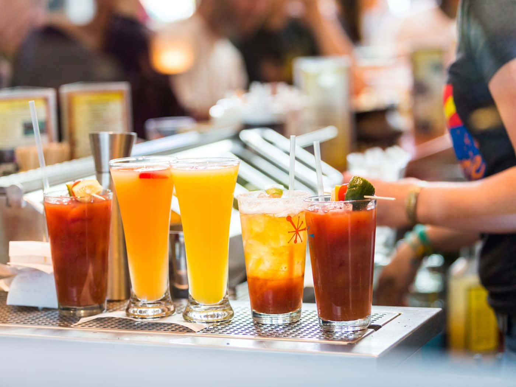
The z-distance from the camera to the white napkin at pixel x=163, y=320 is 1.3m.
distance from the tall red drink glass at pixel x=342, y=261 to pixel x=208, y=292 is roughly 0.2m
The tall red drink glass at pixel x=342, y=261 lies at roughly 1.2m from the camera.
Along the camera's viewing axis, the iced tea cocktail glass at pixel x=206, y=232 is 1.3m out.
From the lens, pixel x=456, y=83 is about 1.5m away.
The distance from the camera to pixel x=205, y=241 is 1.3m.
